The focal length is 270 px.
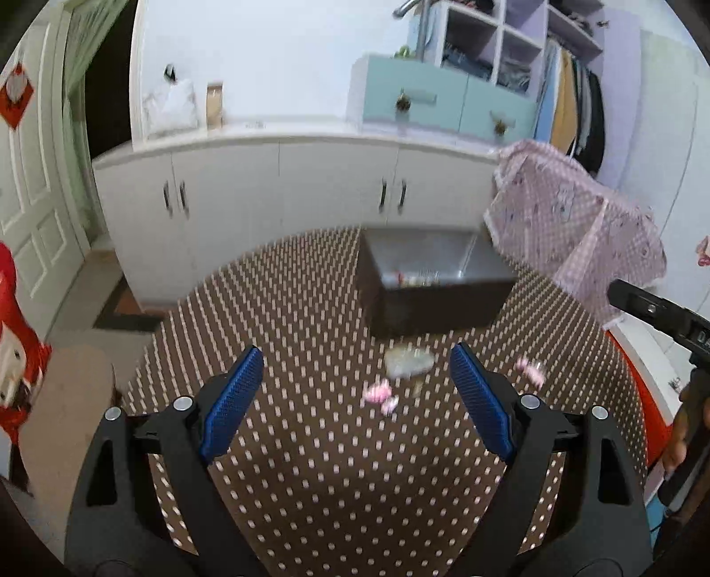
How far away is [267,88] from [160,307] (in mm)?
1116

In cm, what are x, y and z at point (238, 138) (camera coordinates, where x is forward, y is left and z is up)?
(70.8, 35.8, 41.3)

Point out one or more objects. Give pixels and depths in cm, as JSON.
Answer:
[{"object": "pink checked cloth", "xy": [577, 221], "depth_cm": 60.9}, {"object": "round brown dotted table", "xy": [310, 479], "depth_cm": 14.3}, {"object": "open dark box", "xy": [439, 306], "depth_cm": 22.9}]

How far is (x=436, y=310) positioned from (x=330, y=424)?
0.13 metres

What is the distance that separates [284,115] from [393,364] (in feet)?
3.97

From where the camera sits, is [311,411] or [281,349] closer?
[311,411]

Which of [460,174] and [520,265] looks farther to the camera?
[460,174]

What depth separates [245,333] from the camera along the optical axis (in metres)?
0.23

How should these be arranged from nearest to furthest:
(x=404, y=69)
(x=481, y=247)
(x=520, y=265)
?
(x=481, y=247), (x=520, y=265), (x=404, y=69)

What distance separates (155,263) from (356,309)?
103.8 centimetres

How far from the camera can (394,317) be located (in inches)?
8.95

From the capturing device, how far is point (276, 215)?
88.5cm

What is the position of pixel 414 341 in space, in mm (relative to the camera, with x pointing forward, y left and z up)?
(250, -54, -63)

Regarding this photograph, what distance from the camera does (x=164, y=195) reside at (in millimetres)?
753

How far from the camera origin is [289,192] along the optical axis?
84.4 centimetres

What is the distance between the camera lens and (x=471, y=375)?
0.09 meters

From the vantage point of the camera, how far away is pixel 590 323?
11.11 inches

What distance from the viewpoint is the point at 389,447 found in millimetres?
167
